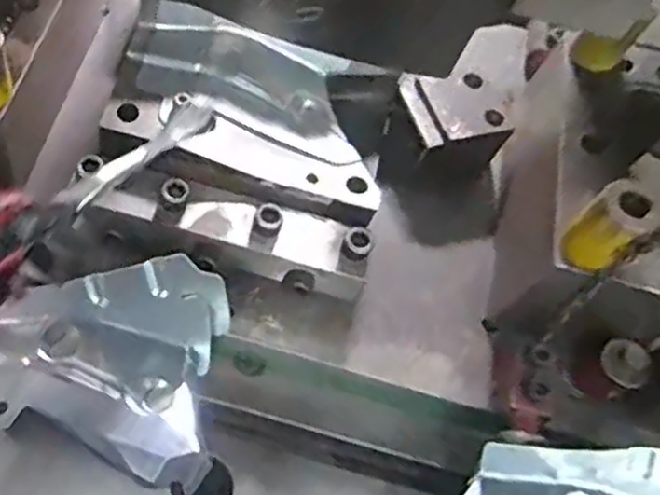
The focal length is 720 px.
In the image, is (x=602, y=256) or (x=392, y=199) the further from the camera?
(x=392, y=199)

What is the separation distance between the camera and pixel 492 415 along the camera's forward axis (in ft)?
2.035

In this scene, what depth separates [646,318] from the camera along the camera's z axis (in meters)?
0.632

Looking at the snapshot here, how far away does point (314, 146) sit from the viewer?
2.062ft

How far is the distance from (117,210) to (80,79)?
0.186m

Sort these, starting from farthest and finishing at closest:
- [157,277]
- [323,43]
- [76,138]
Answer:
[76,138] > [157,277] > [323,43]

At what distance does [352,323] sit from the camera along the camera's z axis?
2.034 feet

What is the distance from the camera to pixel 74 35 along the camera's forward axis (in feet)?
2.161

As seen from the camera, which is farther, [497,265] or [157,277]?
[497,265]

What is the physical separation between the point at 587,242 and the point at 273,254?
0.720ft

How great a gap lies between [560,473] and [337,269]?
212 millimetres

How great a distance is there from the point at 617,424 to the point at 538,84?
0.292 m

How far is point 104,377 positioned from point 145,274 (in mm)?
84

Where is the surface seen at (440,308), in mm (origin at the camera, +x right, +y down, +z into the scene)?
(86, 51, 640)

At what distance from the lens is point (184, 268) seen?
529 mm

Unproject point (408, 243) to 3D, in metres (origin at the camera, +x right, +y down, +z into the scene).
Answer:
(0.063, -0.003, 0.663)

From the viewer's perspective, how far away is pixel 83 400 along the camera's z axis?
19.55 inches

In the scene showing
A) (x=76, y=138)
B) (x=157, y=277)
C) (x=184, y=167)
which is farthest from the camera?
(x=76, y=138)

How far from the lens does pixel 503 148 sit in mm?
716

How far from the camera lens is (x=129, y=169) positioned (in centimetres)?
49.5

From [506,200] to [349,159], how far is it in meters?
0.154

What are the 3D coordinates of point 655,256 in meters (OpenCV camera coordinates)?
(0.217, 0.008, 0.573)

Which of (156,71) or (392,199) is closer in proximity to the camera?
(156,71)
